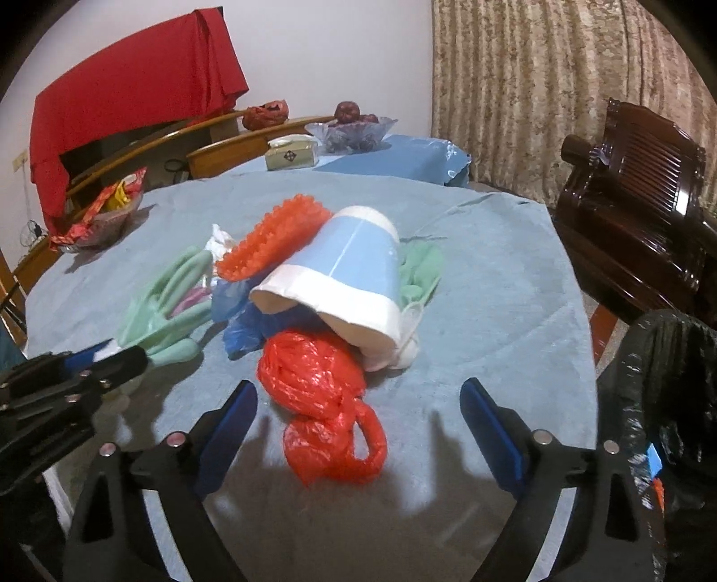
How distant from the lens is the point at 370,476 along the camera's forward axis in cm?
11.7

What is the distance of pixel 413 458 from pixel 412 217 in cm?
27.9

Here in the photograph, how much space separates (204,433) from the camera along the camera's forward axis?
0.229 feet

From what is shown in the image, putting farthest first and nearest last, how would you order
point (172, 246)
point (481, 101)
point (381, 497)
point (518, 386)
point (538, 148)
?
point (481, 101)
point (538, 148)
point (172, 246)
point (518, 386)
point (381, 497)

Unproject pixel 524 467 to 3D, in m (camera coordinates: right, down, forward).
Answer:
(0.046, 0.045, 0.057)

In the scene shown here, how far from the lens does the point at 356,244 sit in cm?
14.3

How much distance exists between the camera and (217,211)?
0.423 meters

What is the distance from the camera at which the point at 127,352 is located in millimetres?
119

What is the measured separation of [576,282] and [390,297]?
0.651 feet

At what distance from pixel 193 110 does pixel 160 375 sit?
1.357m

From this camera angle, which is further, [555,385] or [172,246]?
[172,246]

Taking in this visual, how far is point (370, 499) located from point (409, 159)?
68.4 cm

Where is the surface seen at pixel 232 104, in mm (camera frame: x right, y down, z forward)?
(-637, -1017, 1008)

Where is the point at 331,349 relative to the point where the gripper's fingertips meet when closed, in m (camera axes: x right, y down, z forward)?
(-0.015, -0.015, 0.006)

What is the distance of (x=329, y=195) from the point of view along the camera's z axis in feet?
1.336

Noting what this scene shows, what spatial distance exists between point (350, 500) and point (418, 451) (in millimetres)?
44

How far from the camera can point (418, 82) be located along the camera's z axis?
177.3cm

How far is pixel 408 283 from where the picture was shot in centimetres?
20.8

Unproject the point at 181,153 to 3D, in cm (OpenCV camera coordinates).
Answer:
(-103.1, -88.7, 117.6)

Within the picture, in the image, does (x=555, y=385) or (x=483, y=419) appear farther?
(x=555, y=385)

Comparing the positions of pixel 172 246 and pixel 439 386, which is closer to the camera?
pixel 439 386

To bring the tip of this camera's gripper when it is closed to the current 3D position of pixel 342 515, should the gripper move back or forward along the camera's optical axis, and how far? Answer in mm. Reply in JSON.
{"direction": "back", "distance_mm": 23}

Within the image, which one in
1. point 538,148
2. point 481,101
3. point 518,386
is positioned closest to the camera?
point 518,386

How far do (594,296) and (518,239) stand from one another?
3.586ft

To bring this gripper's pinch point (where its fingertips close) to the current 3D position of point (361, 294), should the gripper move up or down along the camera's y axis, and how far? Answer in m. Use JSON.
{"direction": "up", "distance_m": 0.042}

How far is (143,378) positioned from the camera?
0.171m

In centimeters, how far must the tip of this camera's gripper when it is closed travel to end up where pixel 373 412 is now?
2.3
